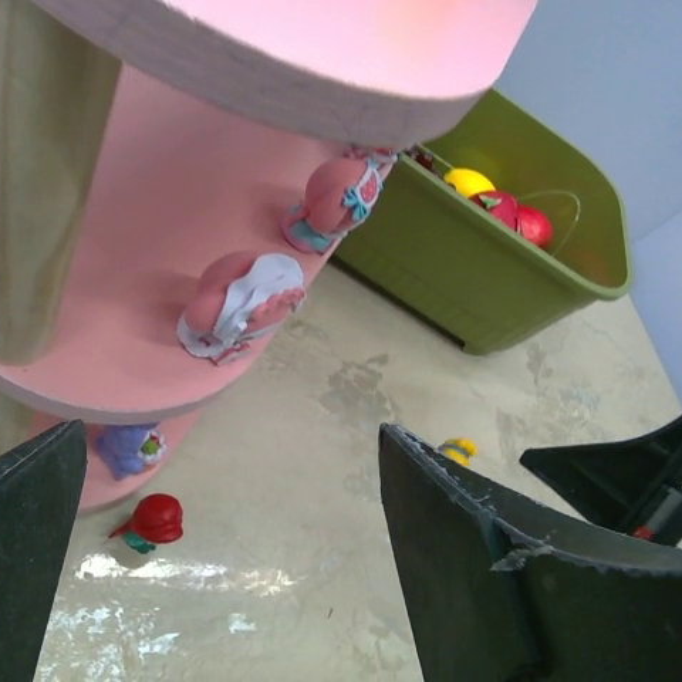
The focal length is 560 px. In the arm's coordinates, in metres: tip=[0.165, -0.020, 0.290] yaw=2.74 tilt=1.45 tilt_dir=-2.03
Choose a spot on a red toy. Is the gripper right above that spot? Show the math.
Red toy: at (152, 520)
Where the gripper would land: (75, 605)
Offset right in the picture: about 0.035 m
Offset up in the picture: about 0.048 m
Picture right, in the arm's axes = (cos(yaw), sin(yaw)) = (cos(2.74), sin(2.74)) = (-0.920, 0.391)
Picture up, in the arm's axes = (-sin(yaw), cos(yaw)) = (-0.391, -0.920)
Move = offset right * picture right + offset up * picture up = 0.035 * (-0.920, 0.391) + 0.048 * (-0.391, -0.920) = (-0.051, -0.030) m
Goal = tip + move = (0.165, -0.020) + (-0.051, -0.030) = (0.114, -0.050) m
Length of the move = sqrt((-0.051)^2 + (-0.030)^2) = 0.059 m
Lined up (within 0.02 m)? 0.059 >= 0.02, so no
